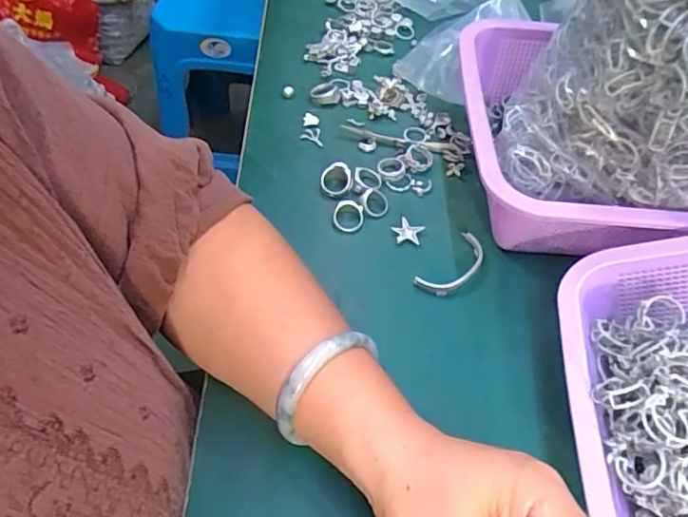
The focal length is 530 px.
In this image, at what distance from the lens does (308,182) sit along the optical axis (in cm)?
43.7

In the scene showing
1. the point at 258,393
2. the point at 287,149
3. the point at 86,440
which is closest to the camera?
the point at 86,440

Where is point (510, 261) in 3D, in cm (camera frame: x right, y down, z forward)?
(12.5, 0.2, 40.1)

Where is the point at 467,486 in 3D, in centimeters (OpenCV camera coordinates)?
(4.9, 9.1, 21.3)

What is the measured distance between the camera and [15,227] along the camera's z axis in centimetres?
19.7

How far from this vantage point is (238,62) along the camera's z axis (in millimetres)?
1002

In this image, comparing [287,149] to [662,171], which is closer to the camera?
[662,171]

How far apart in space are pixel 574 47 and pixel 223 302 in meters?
0.270

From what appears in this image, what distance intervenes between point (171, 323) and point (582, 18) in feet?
1.049

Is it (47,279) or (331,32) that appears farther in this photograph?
(331,32)

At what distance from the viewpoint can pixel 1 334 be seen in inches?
7.08

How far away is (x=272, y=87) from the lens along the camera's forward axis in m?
0.499

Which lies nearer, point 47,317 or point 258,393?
point 47,317

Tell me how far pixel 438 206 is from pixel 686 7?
0.208 m

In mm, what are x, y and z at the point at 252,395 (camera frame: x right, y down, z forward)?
(-51, 77, 298)

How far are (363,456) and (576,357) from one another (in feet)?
0.449

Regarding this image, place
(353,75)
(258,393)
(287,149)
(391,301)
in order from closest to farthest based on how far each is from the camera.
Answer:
(258,393), (391,301), (287,149), (353,75)

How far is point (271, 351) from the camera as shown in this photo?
0.902ft

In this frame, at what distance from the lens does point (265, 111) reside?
0.481m

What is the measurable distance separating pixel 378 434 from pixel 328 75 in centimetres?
37.5

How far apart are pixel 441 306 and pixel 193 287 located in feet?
0.568

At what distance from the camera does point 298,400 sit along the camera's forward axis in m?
0.265

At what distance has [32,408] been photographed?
0.183m
